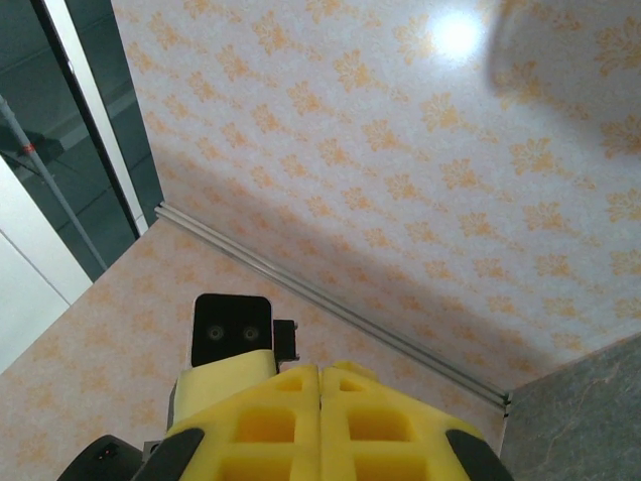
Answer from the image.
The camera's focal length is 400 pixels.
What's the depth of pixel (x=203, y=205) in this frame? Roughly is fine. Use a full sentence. Pixel (x=203, y=205) appears at a camera distance of 94cm.
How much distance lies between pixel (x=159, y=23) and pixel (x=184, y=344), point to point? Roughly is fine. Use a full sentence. The actual distance between pixel (x=159, y=23) and pixel (x=184, y=344) is close to 62cm.
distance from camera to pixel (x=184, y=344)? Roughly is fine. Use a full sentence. The estimated depth of pixel (x=184, y=344) from the camera is 86cm.
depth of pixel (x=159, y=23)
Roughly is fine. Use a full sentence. From where the picture was taken, pixel (x=159, y=23) is about 59cm away.
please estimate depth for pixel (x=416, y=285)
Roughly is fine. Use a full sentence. Relative to the camera, pixel (x=416, y=285) sits at a depth of 76cm.
